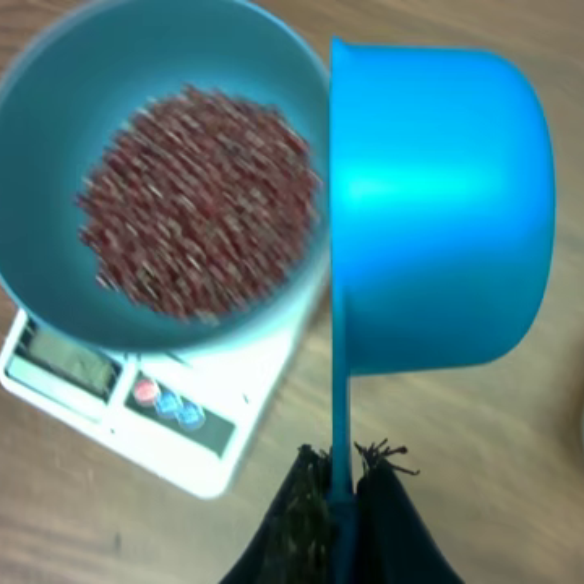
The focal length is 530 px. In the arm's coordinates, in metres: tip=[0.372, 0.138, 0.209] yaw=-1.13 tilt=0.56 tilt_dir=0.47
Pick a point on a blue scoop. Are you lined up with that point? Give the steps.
Blue scoop: pixel (443, 201)
Going straight down, the gripper lands at: (364, 398)
Error right in the picture ≈ 0.016 m
Error up in the picture ≈ 0.051 m
Picture right, in the arm's axes = (cos(yaw), sin(yaw)) = (cos(-1.13), sin(-1.13)) = (0.427, -0.904)
Picture up, in the arm's axes = (-sin(yaw), cos(yaw)) = (0.904, 0.427)
Move = error right · picture right + error up · picture up = 0.016 · (0.427, -0.904) + 0.051 · (0.904, 0.427) = (0.053, 0.007) m
Target = tip + move = (0.372, 0.138) + (0.053, 0.007) = (0.425, 0.145) m
Length of the move = √(0.053² + 0.007²) = 0.053 m
Lined up (within 0.02 m)? 0.053 ≥ 0.02, so no
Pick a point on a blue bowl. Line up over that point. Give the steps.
Blue bowl: pixel (125, 49)
Going straight down, the gripper lands at: (364, 398)
Error right in the picture ≈ -0.119 m
Error up in the picture ≈ 0.174 m
Picture right, in the arm's axes = (cos(yaw), sin(yaw)) = (cos(-1.13), sin(-1.13)) = (0.427, -0.904)
Picture up, in the arm's axes = (-sin(yaw), cos(yaw)) = (0.904, 0.427)
Move = error right · picture right + error up · picture up = -0.119 · (0.427, -0.904) + 0.174 · (0.904, 0.427) = (0.106, 0.182) m
Target = tip + move = (0.372, 0.138) + (0.106, 0.182) = (0.478, 0.320) m
Length of the move = √(0.106² + 0.182²) = 0.211 m
Already lined up (within 0.02 m)? 0.211 ≥ 0.02, so no
